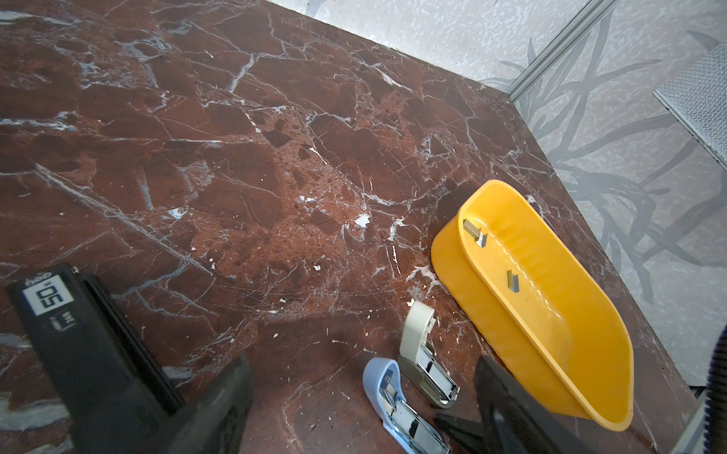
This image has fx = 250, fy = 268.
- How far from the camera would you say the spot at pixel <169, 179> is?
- ~22.0 cm
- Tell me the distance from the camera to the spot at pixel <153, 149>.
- ~22.5 cm
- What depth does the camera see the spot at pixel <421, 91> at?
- ~49.2 cm
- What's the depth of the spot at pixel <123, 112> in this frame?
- ~22.7 cm
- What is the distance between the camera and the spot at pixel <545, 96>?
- ~68.9 cm
